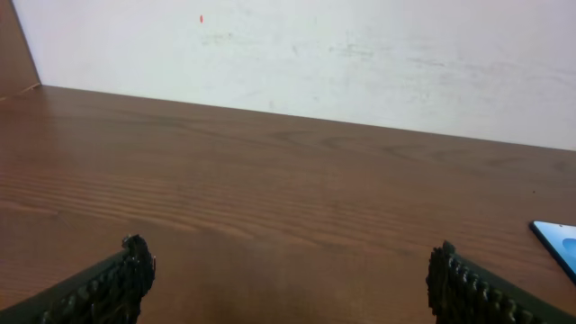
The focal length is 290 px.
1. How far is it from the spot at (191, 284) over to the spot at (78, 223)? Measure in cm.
~14.7 centimeters
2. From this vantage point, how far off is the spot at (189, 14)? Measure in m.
Close to 0.533 meters.
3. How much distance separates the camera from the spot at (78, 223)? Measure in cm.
Estimated at 30.4 centimeters.
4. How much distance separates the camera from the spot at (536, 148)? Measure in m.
I'd estimate 0.627 meters.
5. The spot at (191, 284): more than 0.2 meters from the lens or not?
yes
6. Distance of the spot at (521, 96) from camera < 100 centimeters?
yes
